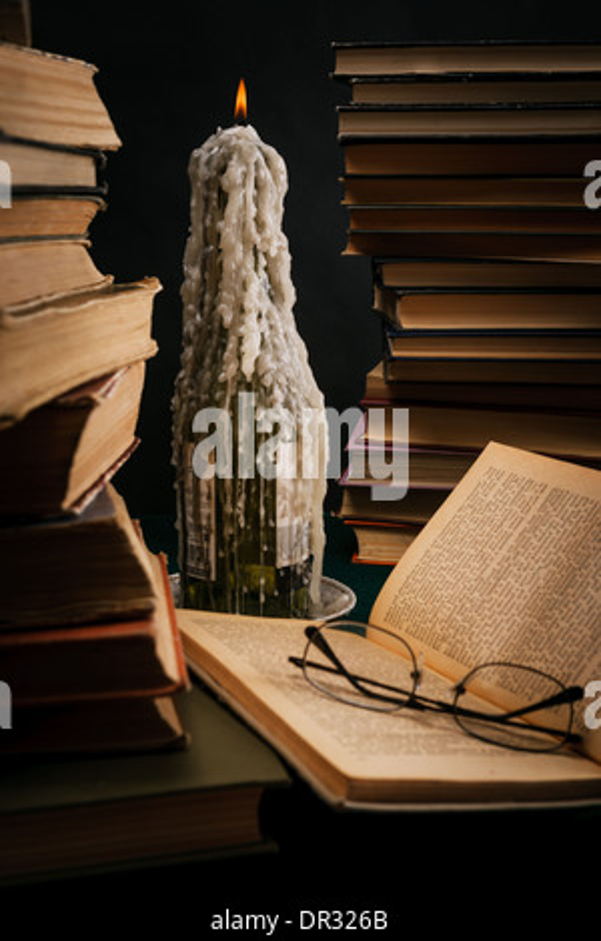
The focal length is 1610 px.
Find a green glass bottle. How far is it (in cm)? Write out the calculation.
Position in the image: (245, 395)
Edges: (233, 131), (257, 611)
Size in pixels = √((257 - 233)² + (611 - 131)²) = 481 px
Real size ≈ 26.9 cm
Depth = focal length · real size / size in pixels = 1610 · 26.9 / 481 = 90.0 cm
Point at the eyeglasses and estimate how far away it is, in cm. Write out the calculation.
Position in the image: (403, 677)
Edges: (291, 657), (579, 737)
Size in pixels = √((579 - 291)² + (737 - 657)²) = 299 px
Real size ≈ 14.4 cm
Depth = focal length · real size / size in pixels = 1610 · 14.4 / 299 = 77.5 cm
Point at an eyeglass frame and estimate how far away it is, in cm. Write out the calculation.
Position in the image: (439, 703)
Edges: (289, 657), (579, 735)
Size in pixels = √((579 - 289)² + (735 - 657)²) = 300 px
Real size ≈ 13.9 cm
Depth = focal length · real size / size in pixels = 1610 · 13.9 / 300 = 74.6 cm
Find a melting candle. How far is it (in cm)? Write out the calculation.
Position in the image: (247, 313)
Edges: (215, 133), (315, 601)
Size in pixels = √((315 - 215)² + (601 - 133)²) = 479 px
Real size ≈ 26.6 cm
Depth = focal length · real size / size in pixels = 1610 · 26.6 / 479 = 89.4 cm
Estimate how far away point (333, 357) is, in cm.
117.3
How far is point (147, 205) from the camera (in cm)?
110.9
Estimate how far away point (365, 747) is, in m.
0.709
